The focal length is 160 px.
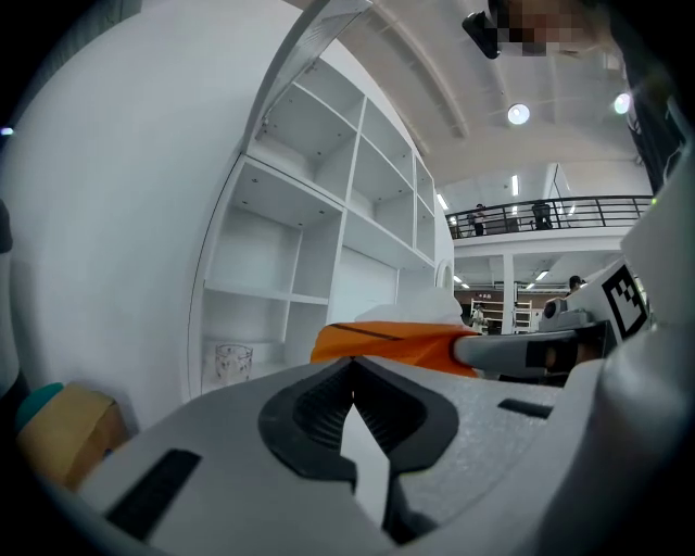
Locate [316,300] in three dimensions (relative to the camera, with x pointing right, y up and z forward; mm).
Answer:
(-74, -52, 367)

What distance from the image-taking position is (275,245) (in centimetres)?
52.9

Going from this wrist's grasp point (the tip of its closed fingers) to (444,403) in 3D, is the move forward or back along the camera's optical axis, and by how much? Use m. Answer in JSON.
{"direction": "back", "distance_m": 0.064}

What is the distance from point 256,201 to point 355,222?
295mm

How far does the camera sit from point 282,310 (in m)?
0.544

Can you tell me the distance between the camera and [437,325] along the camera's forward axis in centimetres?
13.6

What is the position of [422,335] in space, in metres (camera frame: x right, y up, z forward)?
(0.063, -0.050, 0.130)

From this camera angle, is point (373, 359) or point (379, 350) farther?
point (379, 350)

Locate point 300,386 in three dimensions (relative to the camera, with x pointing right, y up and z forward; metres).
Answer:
(-0.022, -0.050, 0.066)

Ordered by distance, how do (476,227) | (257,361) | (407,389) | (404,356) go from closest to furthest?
(407,389) → (404,356) → (257,361) → (476,227)

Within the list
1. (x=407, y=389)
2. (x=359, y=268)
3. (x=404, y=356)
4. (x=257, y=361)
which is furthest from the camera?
(x=359, y=268)

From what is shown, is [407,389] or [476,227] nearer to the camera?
[407,389]

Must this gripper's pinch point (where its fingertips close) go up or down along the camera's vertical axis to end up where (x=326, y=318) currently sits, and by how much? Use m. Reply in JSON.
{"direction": "down", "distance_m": 0.045}

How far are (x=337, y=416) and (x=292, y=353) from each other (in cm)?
45.4

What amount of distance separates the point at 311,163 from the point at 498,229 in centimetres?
476.9

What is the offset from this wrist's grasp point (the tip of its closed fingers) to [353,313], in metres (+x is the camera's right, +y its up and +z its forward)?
(0.014, -0.121, 0.671)

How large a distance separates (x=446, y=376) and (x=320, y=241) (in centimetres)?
45.1

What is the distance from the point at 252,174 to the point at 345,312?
0.630 metres

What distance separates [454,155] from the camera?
10.445 ft

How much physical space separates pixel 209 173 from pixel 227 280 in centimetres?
31.8

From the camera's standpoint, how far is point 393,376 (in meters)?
0.075

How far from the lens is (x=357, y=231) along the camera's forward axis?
1.867 ft

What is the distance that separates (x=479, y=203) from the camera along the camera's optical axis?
11.859ft

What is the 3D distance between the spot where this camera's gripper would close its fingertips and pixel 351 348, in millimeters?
39

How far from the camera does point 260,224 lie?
0.489m

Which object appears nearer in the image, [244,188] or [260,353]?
[244,188]

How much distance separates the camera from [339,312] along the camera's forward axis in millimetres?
721
